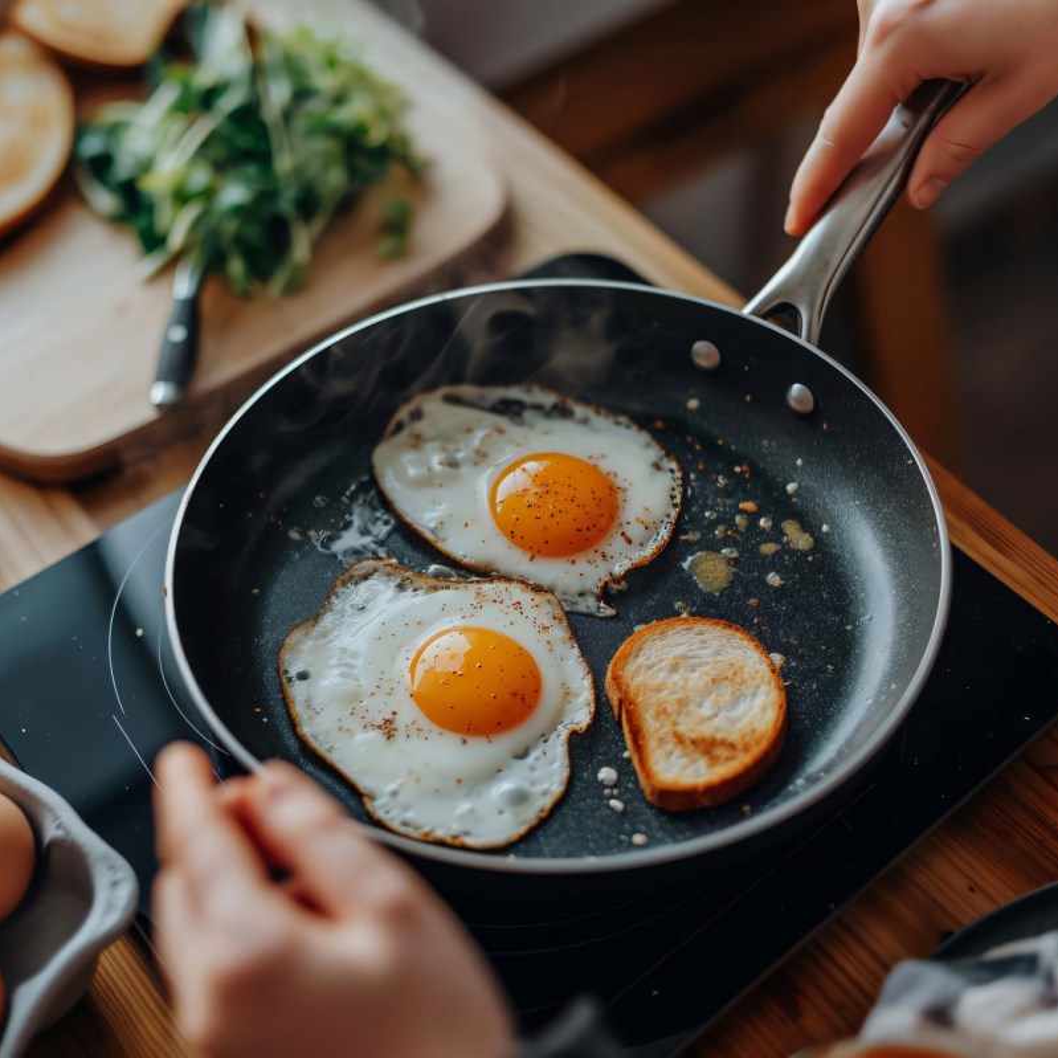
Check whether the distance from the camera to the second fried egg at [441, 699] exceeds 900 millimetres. no
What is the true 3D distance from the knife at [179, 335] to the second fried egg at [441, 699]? 215 millimetres
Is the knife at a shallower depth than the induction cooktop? no
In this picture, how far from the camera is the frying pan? 731 millimetres
